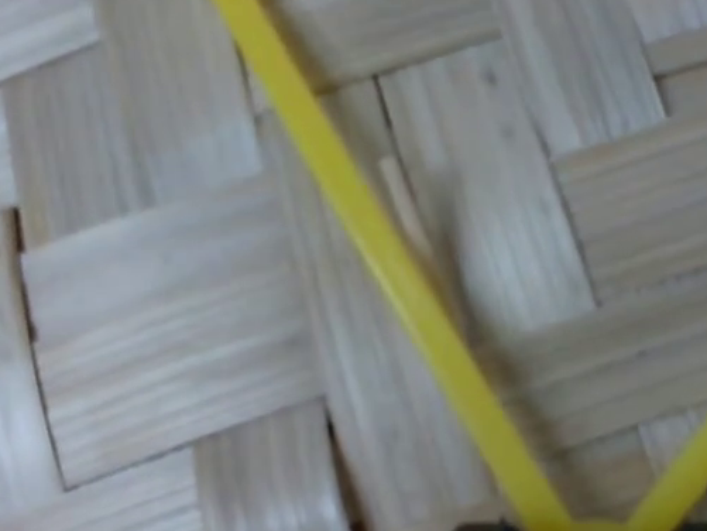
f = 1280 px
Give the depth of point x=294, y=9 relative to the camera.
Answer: About 13.0 cm
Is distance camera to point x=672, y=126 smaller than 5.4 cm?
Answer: Nope
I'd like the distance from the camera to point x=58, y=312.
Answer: About 13.8 cm
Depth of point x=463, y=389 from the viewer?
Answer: About 12.1 cm
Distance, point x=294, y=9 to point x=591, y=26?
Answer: About 3.0 cm
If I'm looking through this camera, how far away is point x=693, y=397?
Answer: About 11.9 cm
